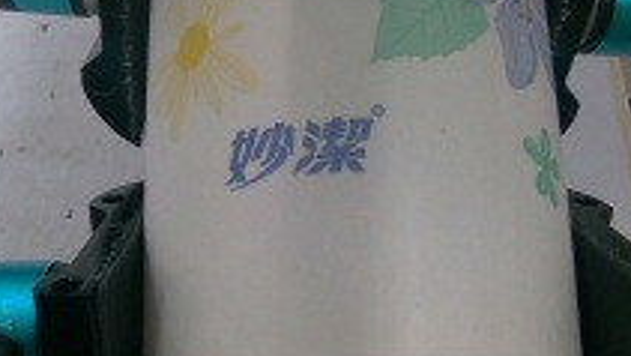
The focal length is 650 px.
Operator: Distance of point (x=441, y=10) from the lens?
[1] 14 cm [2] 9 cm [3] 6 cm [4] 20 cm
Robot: 3
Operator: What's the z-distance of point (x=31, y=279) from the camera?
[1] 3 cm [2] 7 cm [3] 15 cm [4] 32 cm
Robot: 2
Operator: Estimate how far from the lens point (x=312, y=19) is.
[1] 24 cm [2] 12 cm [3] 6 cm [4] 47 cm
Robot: 3
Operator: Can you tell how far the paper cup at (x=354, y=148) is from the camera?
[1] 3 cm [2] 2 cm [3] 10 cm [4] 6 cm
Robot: 4
